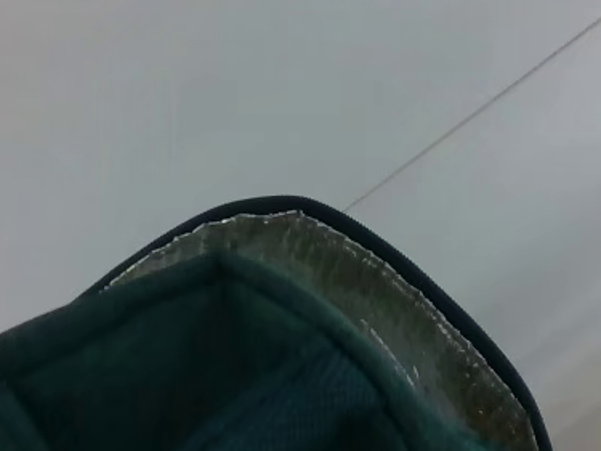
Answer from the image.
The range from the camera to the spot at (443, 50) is 23.8 in.
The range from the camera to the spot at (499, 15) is 24.0 in.
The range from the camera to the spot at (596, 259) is 41.4 in.
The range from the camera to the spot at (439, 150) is 27.2 in.
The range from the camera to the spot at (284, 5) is 19.8 in.
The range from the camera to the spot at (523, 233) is 34.9 in.
